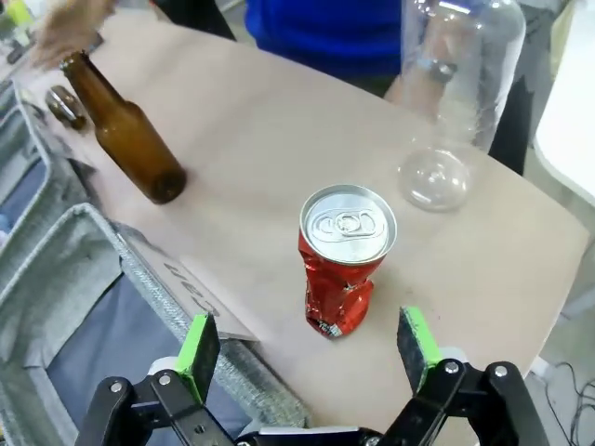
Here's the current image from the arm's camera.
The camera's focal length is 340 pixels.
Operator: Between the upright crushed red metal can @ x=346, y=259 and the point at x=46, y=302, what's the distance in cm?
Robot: 33.7
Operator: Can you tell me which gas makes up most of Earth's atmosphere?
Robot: Nitrogen makes up most of Earth's atmosphere.
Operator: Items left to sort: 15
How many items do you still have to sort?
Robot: I still have 15 items to sort.
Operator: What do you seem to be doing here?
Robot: I seem to be sorting cans and bottles into the fabric bins.
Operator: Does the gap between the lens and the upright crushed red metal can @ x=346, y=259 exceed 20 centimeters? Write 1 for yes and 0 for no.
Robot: 0
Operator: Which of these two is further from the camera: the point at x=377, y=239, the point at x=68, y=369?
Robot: point at x=68, y=369
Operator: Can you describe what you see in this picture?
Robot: A crumpled red can with a silver top stands on a pale table between two gripper fingers with green edges, with a brown glass bottle, a clear plastic bottle, grey fabric bins and people's hands around it.
